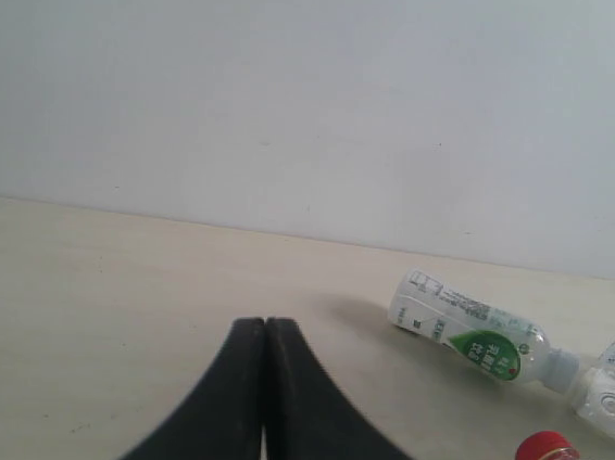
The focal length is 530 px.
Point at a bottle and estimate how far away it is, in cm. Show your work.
Location: (502, 342)
Endpoints: (472, 362), (496, 309)
Span in pixels = √((496 − 472)² + (362 − 309)²) = 58 px
Physical span ≈ 5.6 cm
Depth = focal length × physical span / span in pixels = 530 × 5.6 / 58 = 51.2 cm
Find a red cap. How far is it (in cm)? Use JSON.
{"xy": [546, 442], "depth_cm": 38.0}
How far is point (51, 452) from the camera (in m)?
0.34
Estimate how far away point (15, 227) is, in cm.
59.4
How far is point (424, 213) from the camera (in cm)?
76.0
